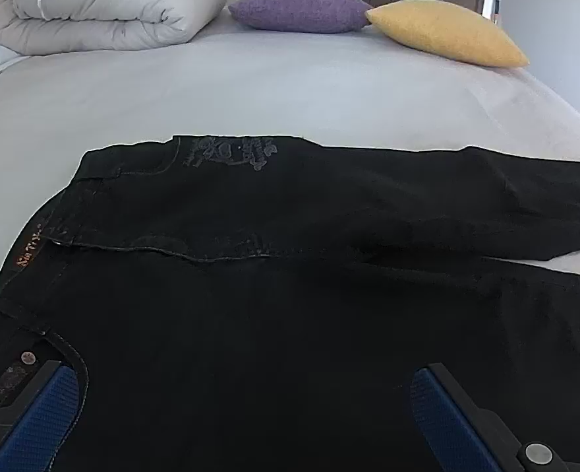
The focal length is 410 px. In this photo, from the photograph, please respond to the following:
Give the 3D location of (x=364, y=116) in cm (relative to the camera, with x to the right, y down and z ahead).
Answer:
(13.3, -20.9, 68.9)

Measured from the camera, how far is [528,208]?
429 millimetres

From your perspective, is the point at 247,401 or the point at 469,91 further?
the point at 469,91

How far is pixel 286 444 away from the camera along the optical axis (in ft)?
0.778

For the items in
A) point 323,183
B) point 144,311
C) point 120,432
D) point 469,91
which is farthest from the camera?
point 469,91

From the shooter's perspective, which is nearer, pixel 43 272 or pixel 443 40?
pixel 43 272

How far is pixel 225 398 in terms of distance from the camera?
0.264 m

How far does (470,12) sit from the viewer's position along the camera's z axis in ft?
3.308

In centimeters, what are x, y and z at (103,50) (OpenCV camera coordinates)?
(-56.9, -59.2, 109.3)

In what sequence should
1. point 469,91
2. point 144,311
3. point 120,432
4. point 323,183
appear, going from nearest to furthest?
point 120,432
point 144,311
point 323,183
point 469,91

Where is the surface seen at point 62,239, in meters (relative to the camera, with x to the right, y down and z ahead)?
(-0.229, 0.002, 0.367)

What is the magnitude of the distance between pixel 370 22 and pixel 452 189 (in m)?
0.921

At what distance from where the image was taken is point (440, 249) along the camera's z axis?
1.243 ft

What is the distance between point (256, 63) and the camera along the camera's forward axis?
913mm

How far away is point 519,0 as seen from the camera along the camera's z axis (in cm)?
210.2

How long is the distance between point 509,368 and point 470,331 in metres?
0.047

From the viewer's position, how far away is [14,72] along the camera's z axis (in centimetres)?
102.1

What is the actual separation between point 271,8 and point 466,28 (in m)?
0.591

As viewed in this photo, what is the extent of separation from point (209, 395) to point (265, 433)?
49 millimetres

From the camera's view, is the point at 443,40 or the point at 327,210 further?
the point at 443,40

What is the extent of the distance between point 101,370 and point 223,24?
4.416 feet

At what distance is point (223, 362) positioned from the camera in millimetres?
289

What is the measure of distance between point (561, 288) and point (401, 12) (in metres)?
0.939
